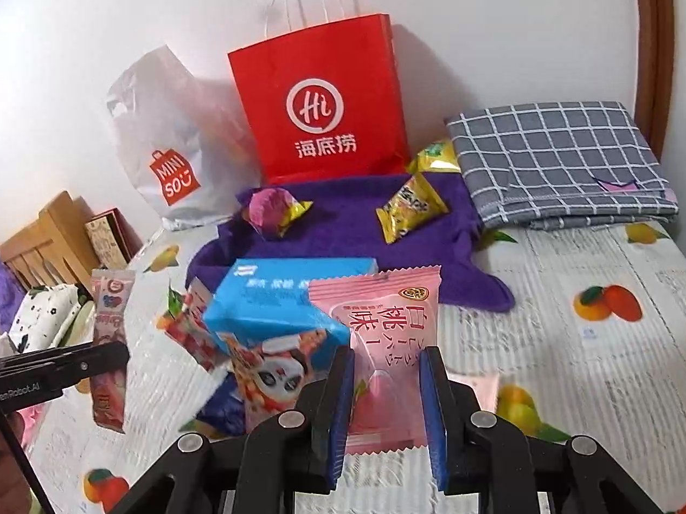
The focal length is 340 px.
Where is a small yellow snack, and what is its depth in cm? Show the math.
Pixel: (415, 204)
Opposite edges: (398, 190), (417, 227)
Apparent size = sqrt((417 - 398)**2 + (227 - 190)**2) = 42 px
Physical size ~ 5.0 cm
Depth = focal length * physical size / apparent size = 340 * 5.0 / 42 = 40.5 cm
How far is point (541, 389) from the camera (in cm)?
23.6
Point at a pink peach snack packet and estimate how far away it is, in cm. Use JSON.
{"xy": [388, 312], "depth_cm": 12.5}
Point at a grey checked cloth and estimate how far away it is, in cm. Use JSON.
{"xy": [538, 165], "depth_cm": 42.7}
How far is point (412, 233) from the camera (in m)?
0.412
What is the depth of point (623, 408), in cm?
20.2
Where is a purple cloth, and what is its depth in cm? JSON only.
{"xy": [340, 226], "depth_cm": 44.6}
